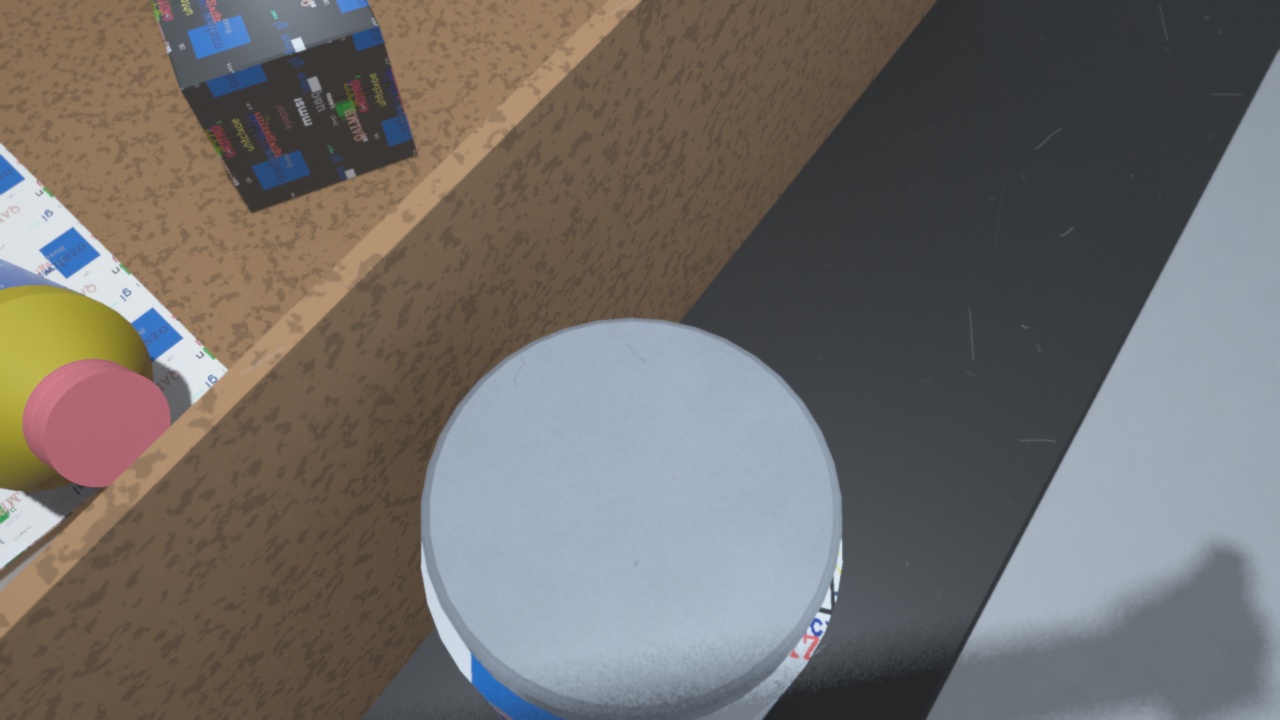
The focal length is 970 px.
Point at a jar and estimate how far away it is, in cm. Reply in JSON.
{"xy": [631, 528], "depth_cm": 17.7}
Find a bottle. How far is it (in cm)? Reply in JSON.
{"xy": [70, 387], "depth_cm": 23.2}
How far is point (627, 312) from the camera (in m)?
0.305
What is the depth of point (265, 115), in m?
0.346
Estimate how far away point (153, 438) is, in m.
0.251
